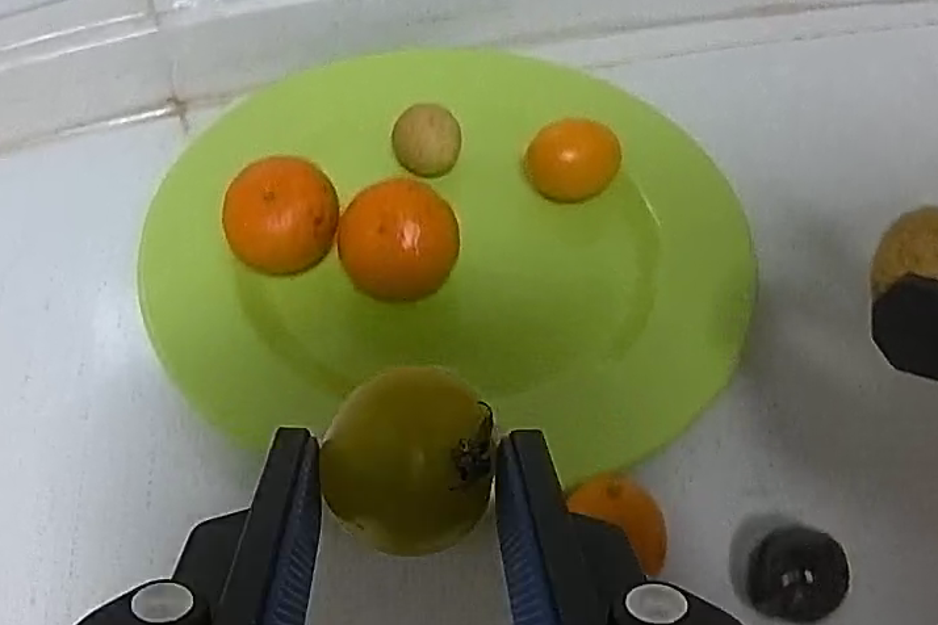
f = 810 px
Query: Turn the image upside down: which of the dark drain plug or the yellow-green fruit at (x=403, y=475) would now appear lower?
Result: the yellow-green fruit
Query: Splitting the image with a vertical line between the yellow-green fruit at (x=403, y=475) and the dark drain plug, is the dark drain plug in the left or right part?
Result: right
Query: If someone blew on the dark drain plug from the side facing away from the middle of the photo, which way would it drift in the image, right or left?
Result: left
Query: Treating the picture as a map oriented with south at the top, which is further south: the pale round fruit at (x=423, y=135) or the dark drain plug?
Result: the pale round fruit
